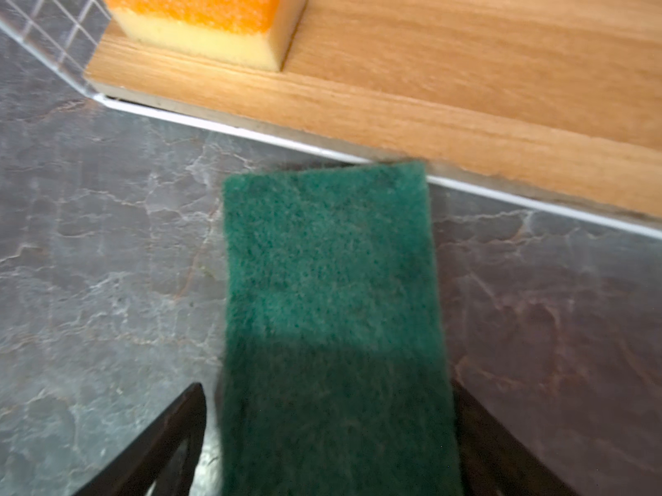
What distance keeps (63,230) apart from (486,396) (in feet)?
0.594

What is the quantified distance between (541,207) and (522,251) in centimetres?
1.8

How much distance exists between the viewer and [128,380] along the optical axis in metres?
0.106

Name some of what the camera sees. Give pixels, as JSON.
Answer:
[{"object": "green sponge", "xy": [334, 300]}]

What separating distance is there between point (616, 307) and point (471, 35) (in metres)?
0.107

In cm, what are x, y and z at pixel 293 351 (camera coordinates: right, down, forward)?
(-1.3, 3.2, 9.3)

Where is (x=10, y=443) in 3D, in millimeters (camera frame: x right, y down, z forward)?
(-124, 71, 104)

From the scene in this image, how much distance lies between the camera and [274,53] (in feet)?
0.333

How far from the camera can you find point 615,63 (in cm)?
10.4

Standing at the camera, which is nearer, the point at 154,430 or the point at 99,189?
the point at 154,430

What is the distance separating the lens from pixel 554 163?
0.099m

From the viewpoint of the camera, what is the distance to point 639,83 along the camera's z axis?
0.103 meters

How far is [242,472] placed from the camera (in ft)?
0.298

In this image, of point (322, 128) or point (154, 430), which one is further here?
point (322, 128)

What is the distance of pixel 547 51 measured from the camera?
107mm

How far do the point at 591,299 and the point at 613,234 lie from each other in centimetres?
2.5

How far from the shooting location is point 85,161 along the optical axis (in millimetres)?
123
